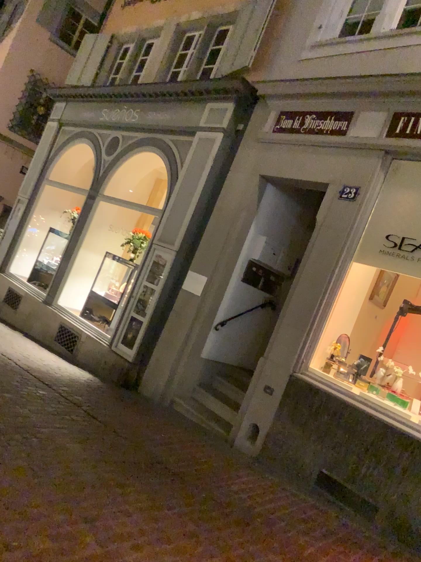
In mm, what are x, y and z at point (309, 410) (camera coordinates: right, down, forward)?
(951, 1296, 4449)

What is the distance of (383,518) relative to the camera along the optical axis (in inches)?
148

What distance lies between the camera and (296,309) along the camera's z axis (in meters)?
4.89

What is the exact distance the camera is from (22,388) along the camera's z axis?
450 cm

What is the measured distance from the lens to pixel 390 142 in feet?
15.2

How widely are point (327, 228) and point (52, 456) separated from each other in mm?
3387

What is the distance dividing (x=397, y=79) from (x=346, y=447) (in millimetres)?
3556

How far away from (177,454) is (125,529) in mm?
1633

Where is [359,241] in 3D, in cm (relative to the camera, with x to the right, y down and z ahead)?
(153, -34, 475)

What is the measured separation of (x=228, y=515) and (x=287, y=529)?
460mm

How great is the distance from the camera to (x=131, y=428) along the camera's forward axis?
451 centimetres

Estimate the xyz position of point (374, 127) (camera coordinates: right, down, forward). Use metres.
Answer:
(1.71, -1.53, 4.82)

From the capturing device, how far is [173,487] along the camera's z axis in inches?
134

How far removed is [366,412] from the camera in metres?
4.10

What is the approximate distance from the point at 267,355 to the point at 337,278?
1.09 meters

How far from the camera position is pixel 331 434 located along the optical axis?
13.9ft

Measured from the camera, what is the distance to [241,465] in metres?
4.39
